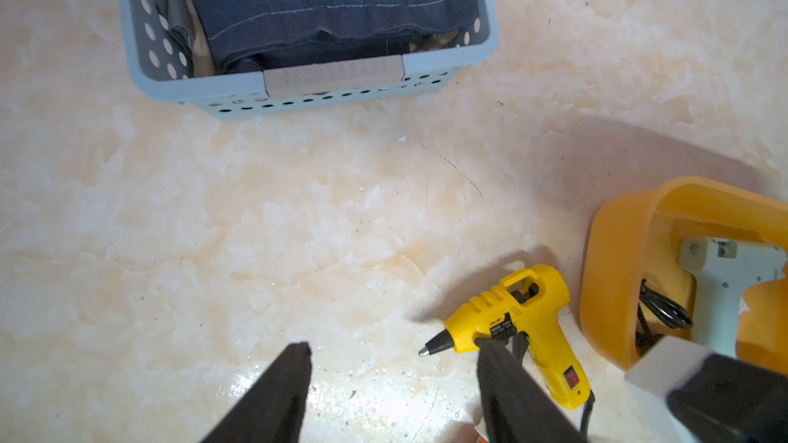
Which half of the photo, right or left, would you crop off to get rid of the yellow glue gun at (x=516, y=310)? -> Right
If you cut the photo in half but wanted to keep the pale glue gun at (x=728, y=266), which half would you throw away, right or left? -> Left
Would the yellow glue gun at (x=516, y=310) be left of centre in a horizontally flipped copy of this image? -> Yes
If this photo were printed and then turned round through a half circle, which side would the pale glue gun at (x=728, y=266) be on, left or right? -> Left
